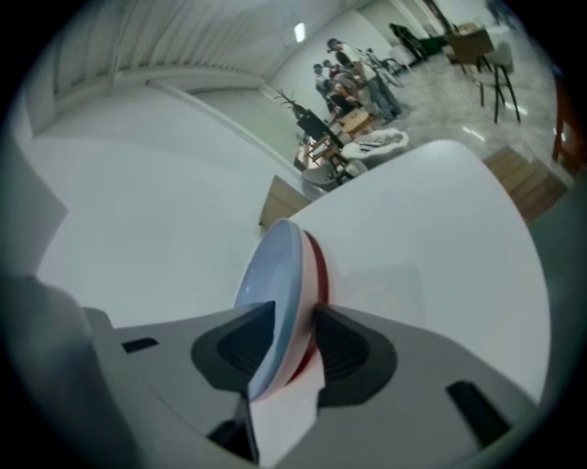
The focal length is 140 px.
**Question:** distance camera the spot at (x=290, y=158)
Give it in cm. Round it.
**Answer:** Estimated at 186 cm.

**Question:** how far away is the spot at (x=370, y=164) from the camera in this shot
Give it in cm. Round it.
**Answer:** Roughly 137 cm from the viewpoint.

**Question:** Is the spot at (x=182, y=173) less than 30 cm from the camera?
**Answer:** No

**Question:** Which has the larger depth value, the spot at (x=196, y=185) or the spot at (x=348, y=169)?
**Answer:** The spot at (x=348, y=169) is deeper.

